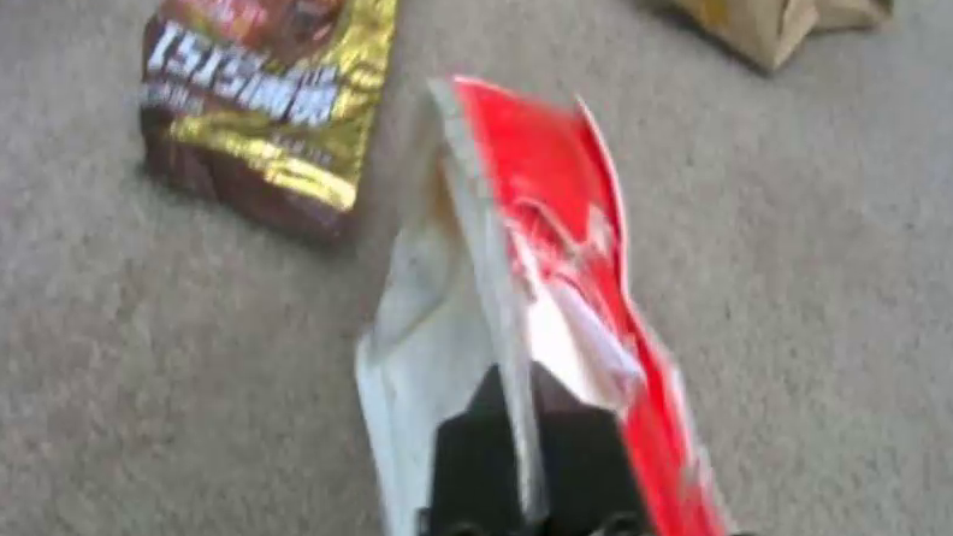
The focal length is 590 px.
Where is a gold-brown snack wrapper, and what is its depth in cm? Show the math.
Position in the image: (267, 48)
Endpoints: (146, 31), (385, 76)
Size in pixels = √((385 - 146)² + (76 - 31)²) = 243 px
True size ≈ 8.0 cm
Distance = focal length × true size / size in pixels = 590 × 8.0 / 243 = 19.4 cm
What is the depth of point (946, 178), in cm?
31.2
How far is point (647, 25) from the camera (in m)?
0.296
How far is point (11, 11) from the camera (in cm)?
20.0
